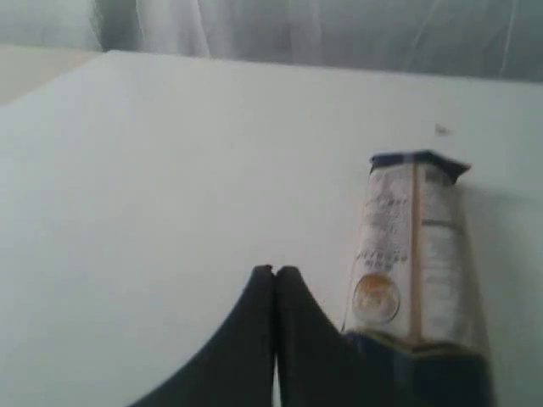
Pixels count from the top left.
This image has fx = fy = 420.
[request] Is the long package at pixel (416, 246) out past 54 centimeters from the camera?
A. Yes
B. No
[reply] B.
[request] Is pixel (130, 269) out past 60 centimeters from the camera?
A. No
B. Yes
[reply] A.
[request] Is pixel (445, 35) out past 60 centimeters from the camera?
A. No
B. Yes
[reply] B.
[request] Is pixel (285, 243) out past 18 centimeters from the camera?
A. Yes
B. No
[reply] A.
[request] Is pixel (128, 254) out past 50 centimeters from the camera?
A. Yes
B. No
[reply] B.
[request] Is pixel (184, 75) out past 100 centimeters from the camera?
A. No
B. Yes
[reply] A.
